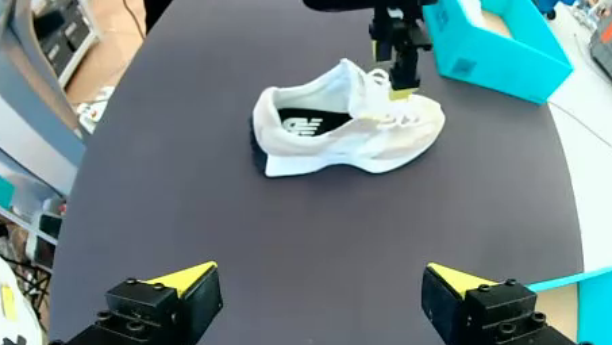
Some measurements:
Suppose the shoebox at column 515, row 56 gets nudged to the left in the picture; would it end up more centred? yes
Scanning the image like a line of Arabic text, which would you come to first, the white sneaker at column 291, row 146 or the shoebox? the shoebox
